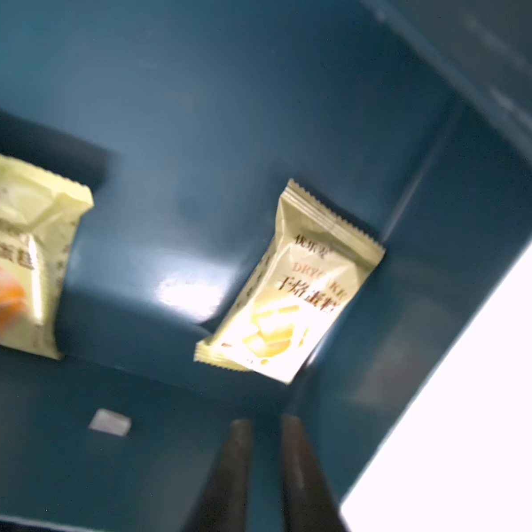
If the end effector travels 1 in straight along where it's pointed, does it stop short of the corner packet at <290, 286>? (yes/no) Yes.
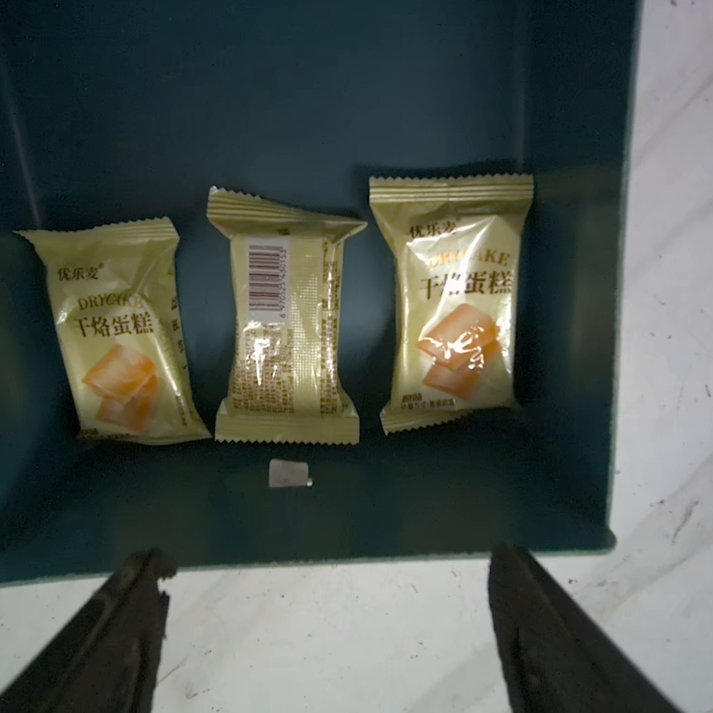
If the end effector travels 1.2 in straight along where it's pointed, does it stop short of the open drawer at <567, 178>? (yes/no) Yes.
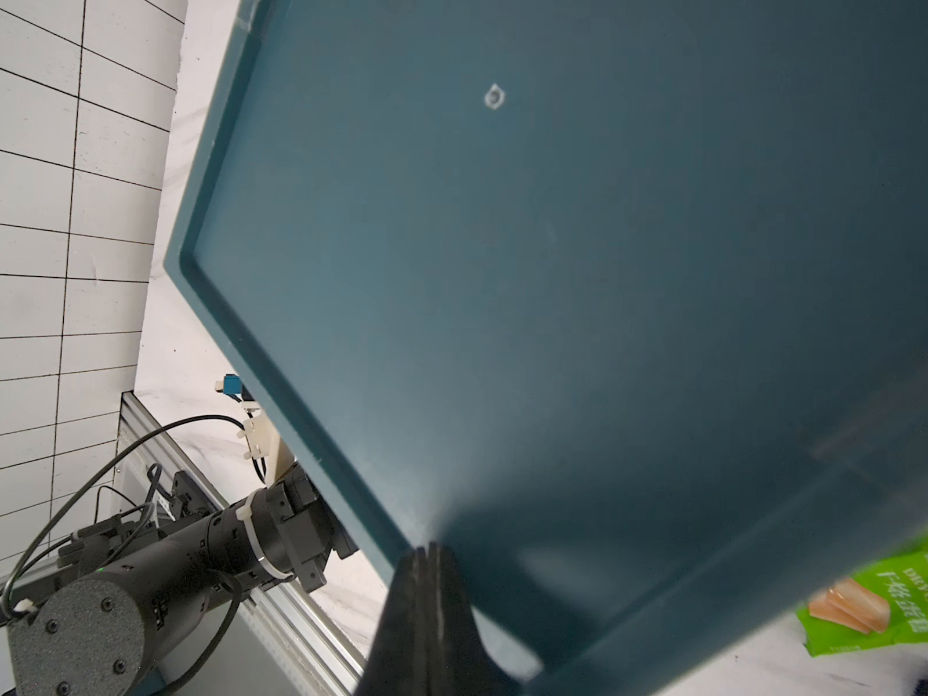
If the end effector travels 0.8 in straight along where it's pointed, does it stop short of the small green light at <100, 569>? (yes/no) Yes.
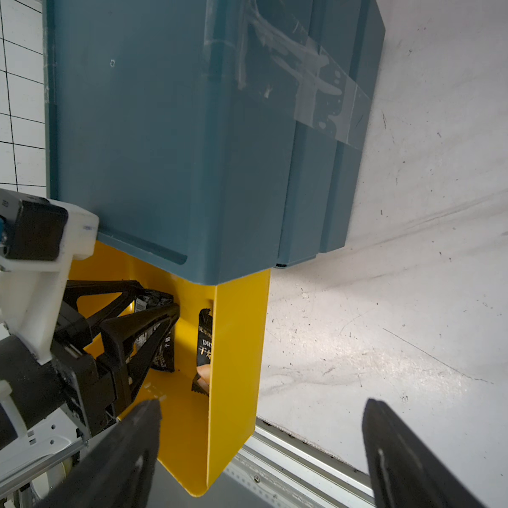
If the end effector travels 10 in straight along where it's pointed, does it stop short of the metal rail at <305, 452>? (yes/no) No.
